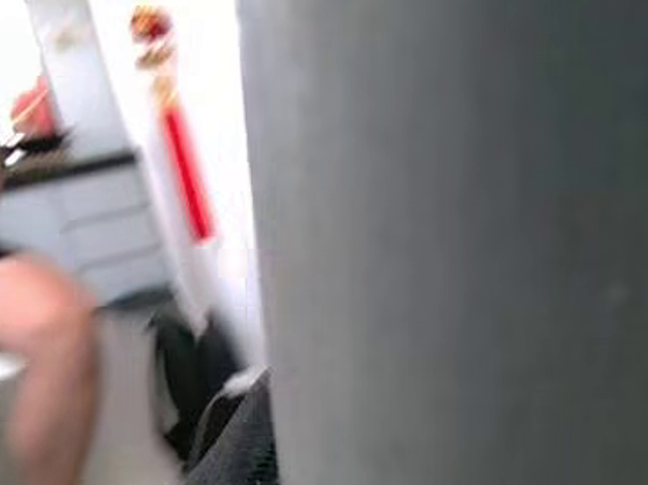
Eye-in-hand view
1. Where along the depth axis is point column 526, row 13, counting from the camera in centimetres?
4.0 cm
2. Estimate how far from the lens the leg at column 565, row 276 is. I need it in centimetres.
4.4 cm
3. How far does the camera sit from point column 221, row 466 in centimetres?
6.9 cm
4. How far is point column 583, row 372 from me, looking through this camera in centimetres?
4.6 cm
